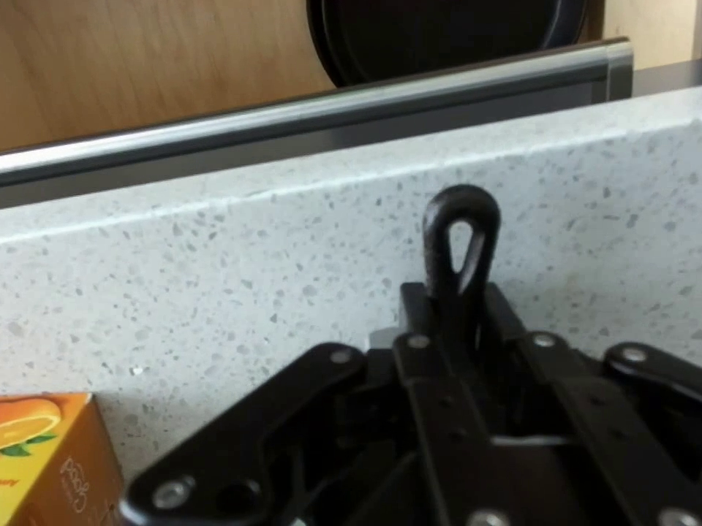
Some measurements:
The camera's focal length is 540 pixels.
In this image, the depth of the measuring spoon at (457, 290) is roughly 151 mm.
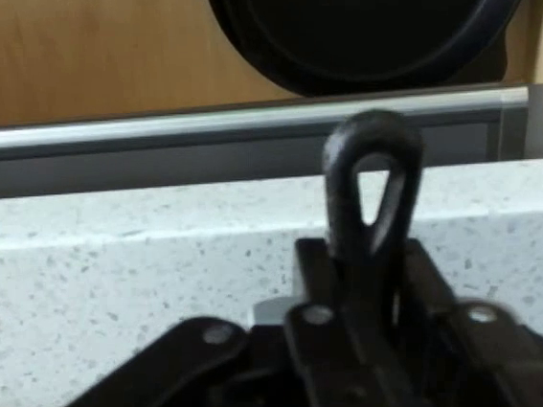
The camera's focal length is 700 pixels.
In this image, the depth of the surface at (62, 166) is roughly 287 mm.
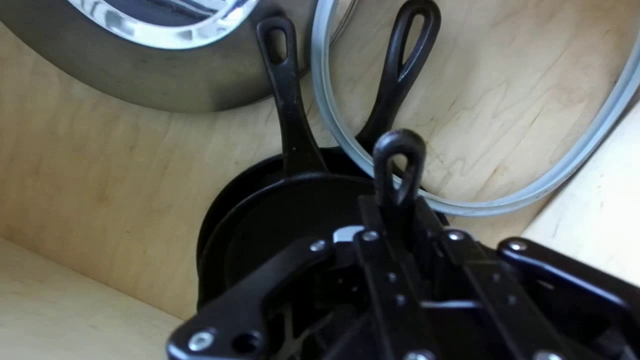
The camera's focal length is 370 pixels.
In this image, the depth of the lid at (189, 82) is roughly 303 mm.
